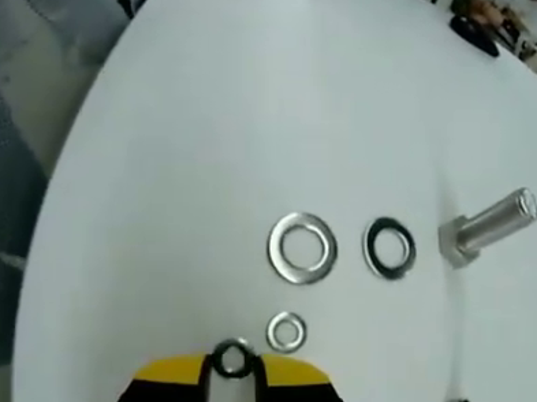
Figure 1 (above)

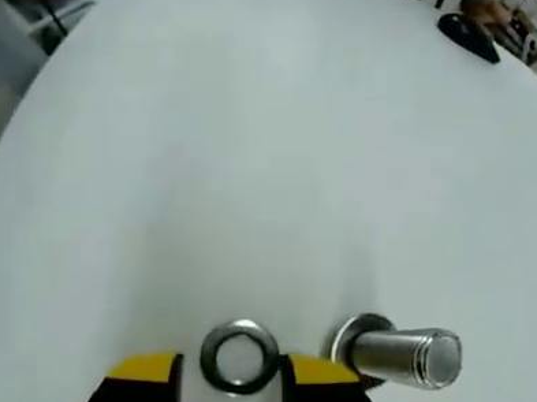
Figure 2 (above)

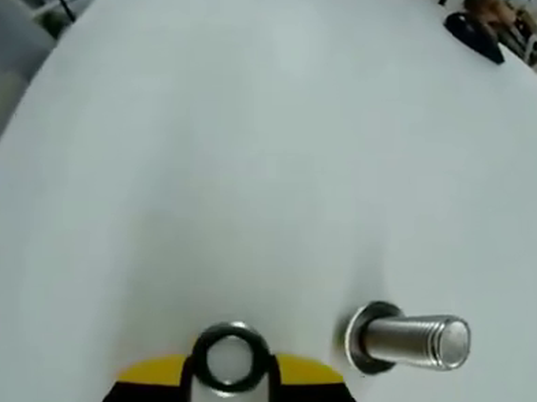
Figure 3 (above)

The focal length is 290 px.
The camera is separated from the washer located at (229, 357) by 11.7 cm.
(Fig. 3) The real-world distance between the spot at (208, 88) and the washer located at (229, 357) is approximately 15.5 cm.
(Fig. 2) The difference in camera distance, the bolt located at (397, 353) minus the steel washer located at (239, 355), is -3.8 cm.
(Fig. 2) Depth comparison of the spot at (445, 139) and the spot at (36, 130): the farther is the spot at (445, 139).
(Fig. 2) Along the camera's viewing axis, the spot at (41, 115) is 15.8 cm out.
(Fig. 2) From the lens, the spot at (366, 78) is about 20.2 cm away.
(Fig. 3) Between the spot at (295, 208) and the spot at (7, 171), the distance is 18.6 cm.
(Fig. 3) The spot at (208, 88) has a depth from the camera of 17.3 cm.
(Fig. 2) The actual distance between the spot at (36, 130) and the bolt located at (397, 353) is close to 23.9 cm.
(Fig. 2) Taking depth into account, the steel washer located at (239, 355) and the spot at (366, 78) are 20.5 cm apart.
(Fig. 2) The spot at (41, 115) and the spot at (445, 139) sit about 29.9 cm from each other.
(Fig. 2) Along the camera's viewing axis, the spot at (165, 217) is 13.7 cm out.
